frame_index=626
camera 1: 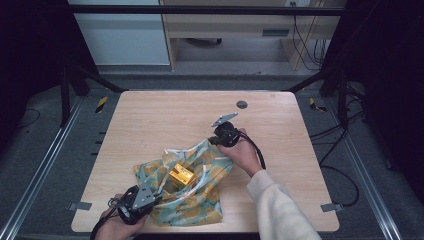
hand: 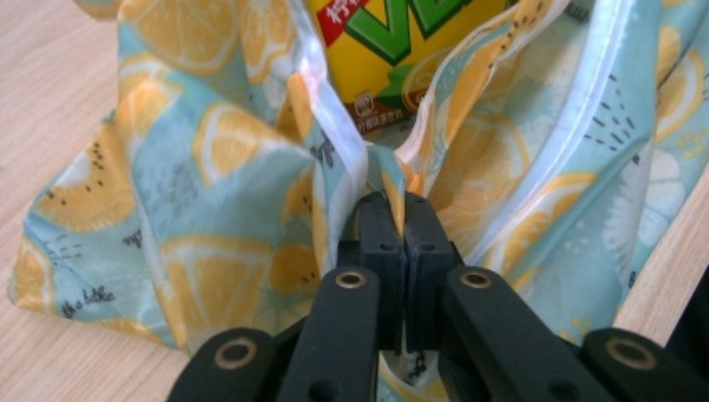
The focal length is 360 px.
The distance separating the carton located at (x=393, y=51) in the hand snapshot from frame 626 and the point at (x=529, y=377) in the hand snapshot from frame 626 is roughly 11.1 centimetres.
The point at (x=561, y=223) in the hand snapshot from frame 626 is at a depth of 9.3 centimetres.
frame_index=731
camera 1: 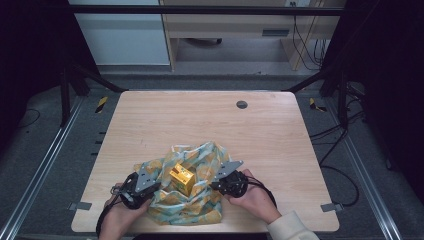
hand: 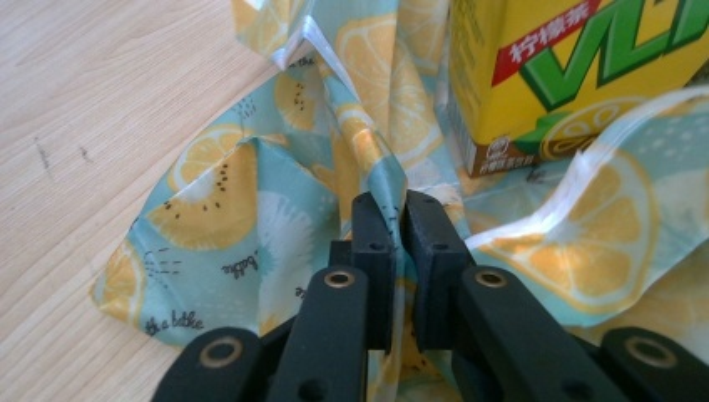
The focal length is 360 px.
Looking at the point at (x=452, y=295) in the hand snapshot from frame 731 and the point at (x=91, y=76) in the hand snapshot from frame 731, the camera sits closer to the point at (x=452, y=295) in the hand snapshot from frame 731.
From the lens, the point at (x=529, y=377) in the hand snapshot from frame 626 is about 4.8 centimetres away.
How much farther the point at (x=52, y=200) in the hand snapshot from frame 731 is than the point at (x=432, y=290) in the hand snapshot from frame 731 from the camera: 11.4 centimetres.
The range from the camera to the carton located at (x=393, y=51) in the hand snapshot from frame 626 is 12.8 centimetres.
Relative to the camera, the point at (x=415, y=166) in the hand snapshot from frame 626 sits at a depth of 10.7 centimetres.
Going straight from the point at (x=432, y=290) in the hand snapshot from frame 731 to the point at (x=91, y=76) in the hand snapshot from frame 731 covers 25.9 centimetres.
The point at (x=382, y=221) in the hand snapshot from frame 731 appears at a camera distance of 8.9 centimetres.
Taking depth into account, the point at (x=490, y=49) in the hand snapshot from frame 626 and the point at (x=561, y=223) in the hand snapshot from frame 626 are 5.0 centimetres apart.
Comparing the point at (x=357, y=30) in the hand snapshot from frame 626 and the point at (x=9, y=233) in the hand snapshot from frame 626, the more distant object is the point at (x=9, y=233) in the hand snapshot from frame 626.
